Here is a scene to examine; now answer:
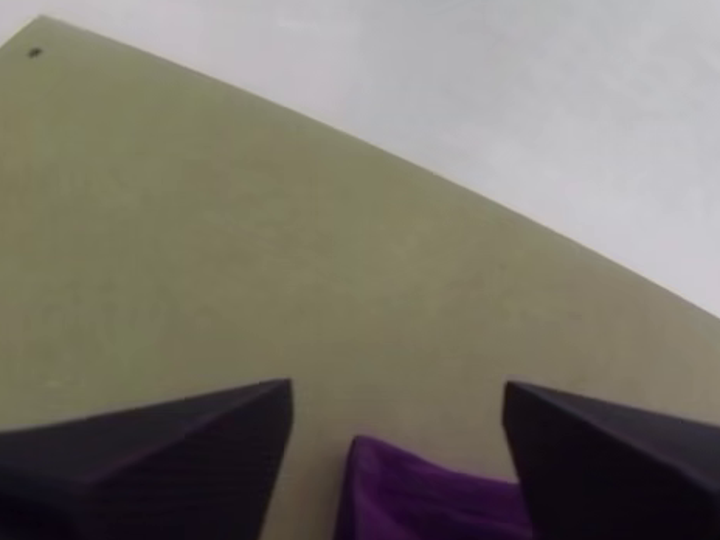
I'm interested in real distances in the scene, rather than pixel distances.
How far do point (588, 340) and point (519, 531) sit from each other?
3.62 inches

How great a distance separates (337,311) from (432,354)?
0.124ft

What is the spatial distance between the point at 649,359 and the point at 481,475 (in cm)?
10.3

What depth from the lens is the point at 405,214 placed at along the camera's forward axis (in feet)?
0.722

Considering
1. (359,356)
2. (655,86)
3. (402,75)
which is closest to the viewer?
(359,356)

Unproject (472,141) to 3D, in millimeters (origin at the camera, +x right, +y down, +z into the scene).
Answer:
(75, -86, 347)

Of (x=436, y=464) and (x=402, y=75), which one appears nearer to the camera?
(x=436, y=464)

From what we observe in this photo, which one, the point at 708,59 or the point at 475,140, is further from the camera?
the point at 475,140

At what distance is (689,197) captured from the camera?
314mm

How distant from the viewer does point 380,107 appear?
0.351 metres

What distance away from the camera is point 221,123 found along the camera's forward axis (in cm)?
22.1

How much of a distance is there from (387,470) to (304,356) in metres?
0.047

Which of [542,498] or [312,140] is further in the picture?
[312,140]

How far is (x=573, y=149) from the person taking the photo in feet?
1.063

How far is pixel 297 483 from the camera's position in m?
0.158

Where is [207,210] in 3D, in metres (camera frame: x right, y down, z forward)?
(-0.059, -0.023, 0.199)

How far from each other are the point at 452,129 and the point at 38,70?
0.256 m

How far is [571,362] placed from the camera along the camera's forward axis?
204 mm

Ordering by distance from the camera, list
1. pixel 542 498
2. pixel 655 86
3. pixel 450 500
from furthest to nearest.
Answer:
pixel 655 86 > pixel 450 500 > pixel 542 498

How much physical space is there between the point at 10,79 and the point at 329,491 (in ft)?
0.756

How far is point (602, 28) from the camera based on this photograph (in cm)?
25.5

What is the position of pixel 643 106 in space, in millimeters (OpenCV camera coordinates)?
(171, -99, 281)

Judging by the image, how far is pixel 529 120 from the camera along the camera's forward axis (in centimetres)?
32.0
